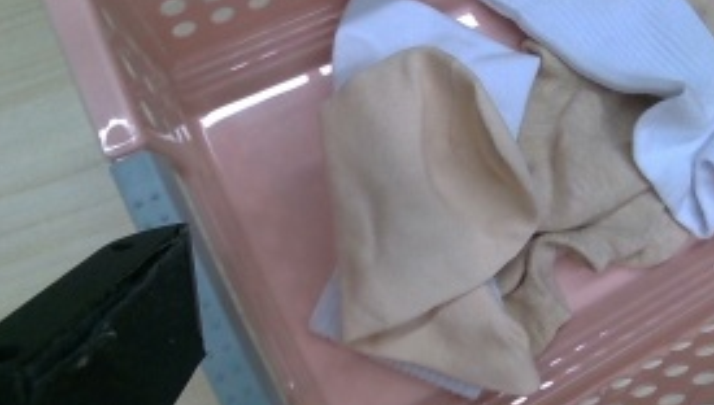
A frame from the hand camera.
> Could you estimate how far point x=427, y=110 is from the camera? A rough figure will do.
approx. 19 cm
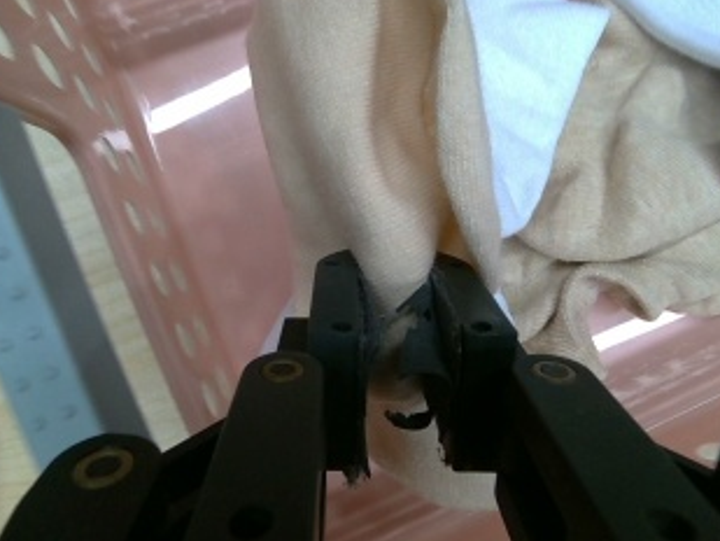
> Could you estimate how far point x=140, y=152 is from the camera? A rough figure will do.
approx. 14 cm
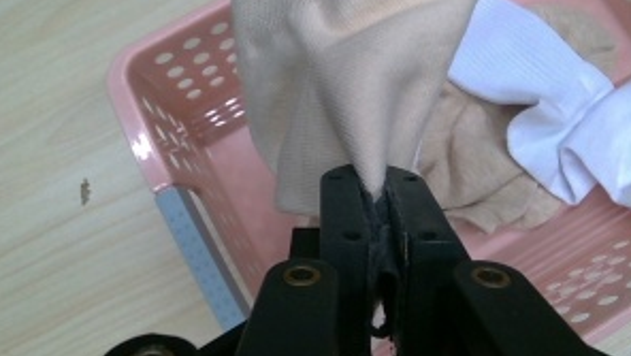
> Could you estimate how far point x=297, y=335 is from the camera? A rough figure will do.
approx. 6 cm
